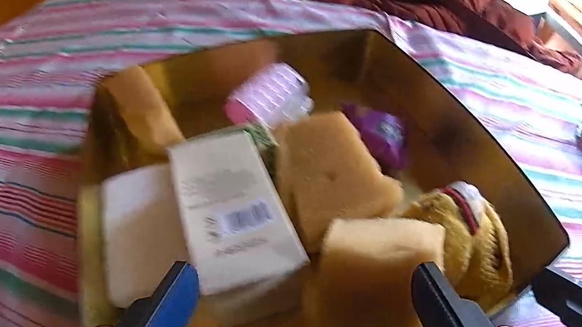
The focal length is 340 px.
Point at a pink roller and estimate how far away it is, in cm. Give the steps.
Location: (265, 94)
Endpoints: (231, 122), (304, 80)
Apparent size = sqrt((304 - 231)^2 + (122 - 80)^2) = 84 px
True size ≈ 7.2 cm
Depth = focal length * true size / apparent size = 340 * 7.2 / 84 = 29.1 cm
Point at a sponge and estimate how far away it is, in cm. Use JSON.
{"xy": [375, 283], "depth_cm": 13.4}
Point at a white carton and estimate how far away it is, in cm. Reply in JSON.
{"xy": [238, 212], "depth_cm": 16.3}
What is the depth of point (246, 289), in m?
0.143
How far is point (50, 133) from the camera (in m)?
0.270
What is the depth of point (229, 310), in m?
0.155
